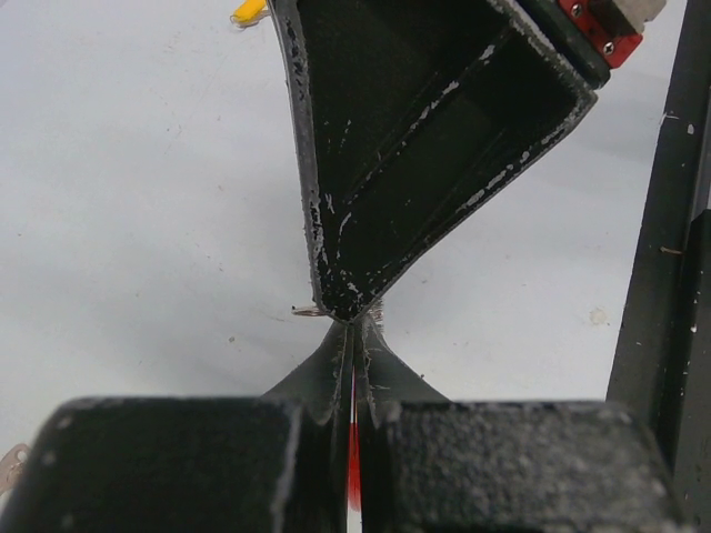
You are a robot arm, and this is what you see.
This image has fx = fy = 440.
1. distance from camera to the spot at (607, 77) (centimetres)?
8.7
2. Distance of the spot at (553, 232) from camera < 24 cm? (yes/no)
No
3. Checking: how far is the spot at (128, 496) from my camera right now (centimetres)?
3.0
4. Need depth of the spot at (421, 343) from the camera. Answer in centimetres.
30.0
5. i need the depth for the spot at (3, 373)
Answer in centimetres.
31.4
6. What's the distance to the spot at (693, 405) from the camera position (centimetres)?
26.9
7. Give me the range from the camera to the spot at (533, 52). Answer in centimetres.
8.3
